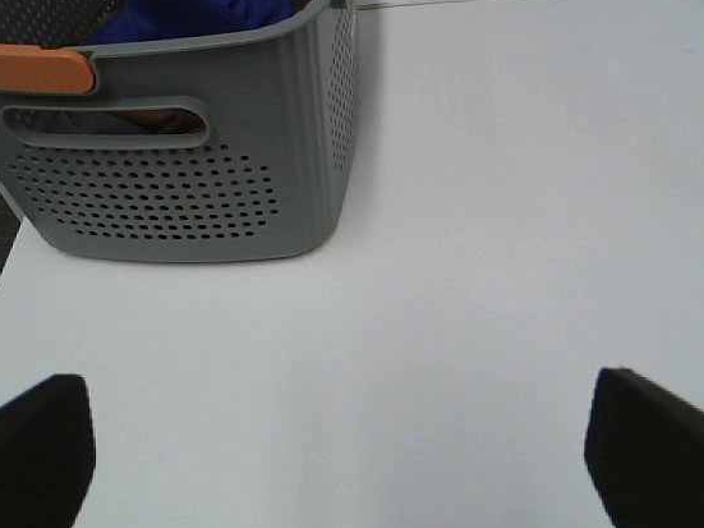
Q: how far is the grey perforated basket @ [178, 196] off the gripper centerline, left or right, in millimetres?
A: left: 104 mm
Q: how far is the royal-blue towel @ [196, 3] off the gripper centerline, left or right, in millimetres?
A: left: 105 mm
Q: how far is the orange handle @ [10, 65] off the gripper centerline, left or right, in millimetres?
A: left: 168 mm
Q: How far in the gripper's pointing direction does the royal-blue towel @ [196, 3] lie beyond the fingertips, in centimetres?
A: 42.5 cm
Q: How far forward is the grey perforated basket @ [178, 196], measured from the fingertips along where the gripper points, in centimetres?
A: 30.8 cm
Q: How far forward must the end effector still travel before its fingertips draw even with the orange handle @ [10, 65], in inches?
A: 9.6 in
